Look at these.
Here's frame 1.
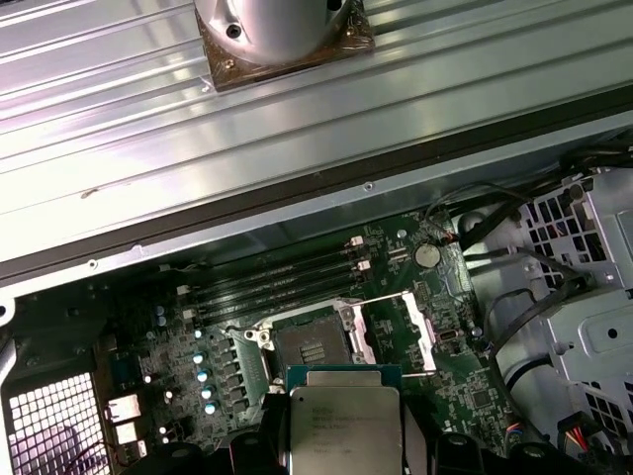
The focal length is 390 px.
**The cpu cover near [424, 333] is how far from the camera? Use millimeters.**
~316 mm

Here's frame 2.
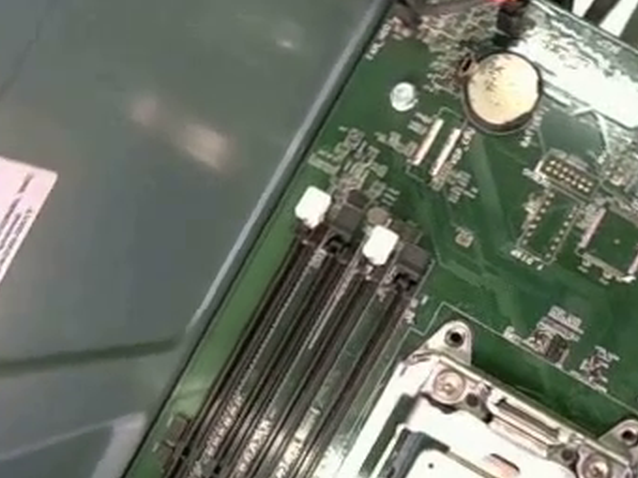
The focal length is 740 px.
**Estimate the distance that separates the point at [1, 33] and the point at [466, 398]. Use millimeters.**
~148 mm

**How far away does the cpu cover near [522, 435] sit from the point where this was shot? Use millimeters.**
~193 mm

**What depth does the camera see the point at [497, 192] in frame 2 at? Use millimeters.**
~206 mm

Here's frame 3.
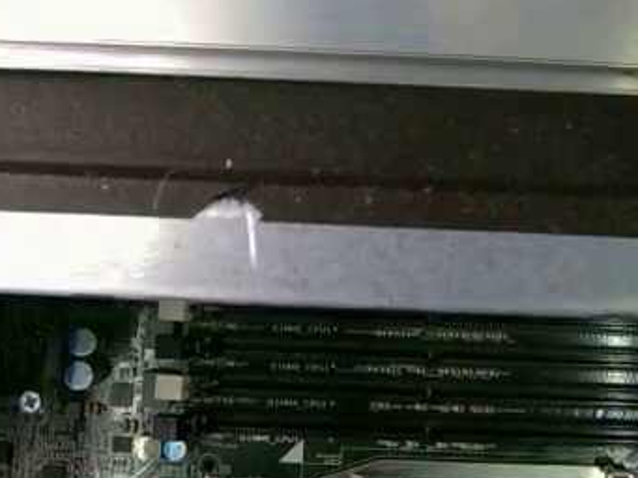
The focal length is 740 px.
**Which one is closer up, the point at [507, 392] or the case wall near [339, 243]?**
The case wall near [339, 243]

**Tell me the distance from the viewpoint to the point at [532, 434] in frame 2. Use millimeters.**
~192 mm

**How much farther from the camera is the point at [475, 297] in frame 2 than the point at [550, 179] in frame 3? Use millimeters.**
144 mm

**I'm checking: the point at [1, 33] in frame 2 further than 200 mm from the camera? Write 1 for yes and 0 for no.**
0

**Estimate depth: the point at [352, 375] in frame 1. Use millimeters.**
~151 mm

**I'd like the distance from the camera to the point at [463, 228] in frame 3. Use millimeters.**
~61 mm

